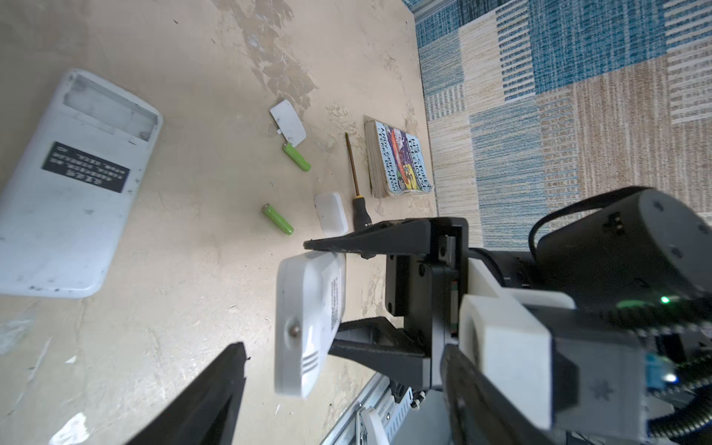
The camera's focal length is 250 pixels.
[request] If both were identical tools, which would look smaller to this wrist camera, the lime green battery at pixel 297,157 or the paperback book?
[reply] the paperback book
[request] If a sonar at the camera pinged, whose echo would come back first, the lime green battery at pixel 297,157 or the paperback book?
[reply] the lime green battery
